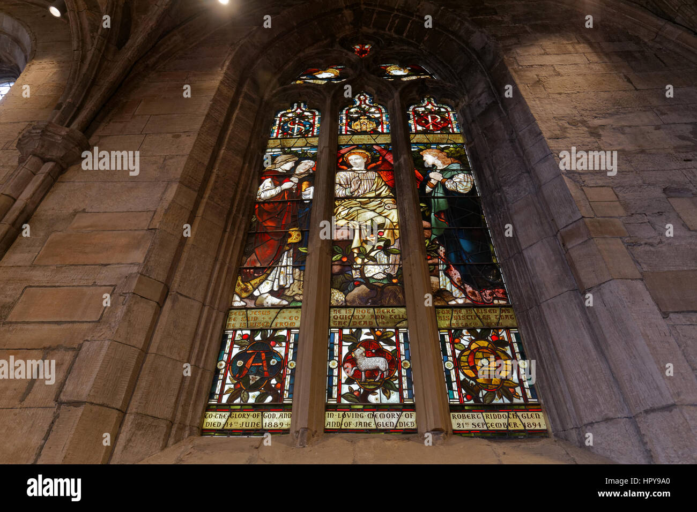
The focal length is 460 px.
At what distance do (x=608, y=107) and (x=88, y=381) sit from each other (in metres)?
4.89

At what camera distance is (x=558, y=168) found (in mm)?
3826

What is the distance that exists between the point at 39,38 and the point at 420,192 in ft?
16.5

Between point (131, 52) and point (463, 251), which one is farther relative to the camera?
point (131, 52)

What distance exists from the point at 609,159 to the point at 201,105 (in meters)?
3.92

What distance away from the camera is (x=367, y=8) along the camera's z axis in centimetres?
675

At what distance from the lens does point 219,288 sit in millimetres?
3793

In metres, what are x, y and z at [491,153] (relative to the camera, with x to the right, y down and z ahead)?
(1.50, -1.07, 4.84)

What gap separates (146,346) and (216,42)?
4284 millimetres

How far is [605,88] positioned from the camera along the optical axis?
15.3 ft

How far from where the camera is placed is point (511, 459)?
8.76ft

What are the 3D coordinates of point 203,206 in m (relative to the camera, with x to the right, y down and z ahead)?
(-1.28, -0.44, 4.06)

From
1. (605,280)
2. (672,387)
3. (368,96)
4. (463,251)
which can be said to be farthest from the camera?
(368,96)

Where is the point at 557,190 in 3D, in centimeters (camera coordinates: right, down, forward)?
(170, -53, 374)

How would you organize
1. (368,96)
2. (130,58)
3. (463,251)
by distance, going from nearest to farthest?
(463,251)
(130,58)
(368,96)

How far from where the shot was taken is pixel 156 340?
10.3 ft

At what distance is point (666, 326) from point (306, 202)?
124 inches

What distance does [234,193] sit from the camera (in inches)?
177

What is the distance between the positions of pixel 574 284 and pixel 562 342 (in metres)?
0.46

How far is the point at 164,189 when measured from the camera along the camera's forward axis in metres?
3.88

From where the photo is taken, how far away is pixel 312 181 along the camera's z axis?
4.88 meters

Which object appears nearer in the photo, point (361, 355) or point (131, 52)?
point (361, 355)

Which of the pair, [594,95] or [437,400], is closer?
[437,400]
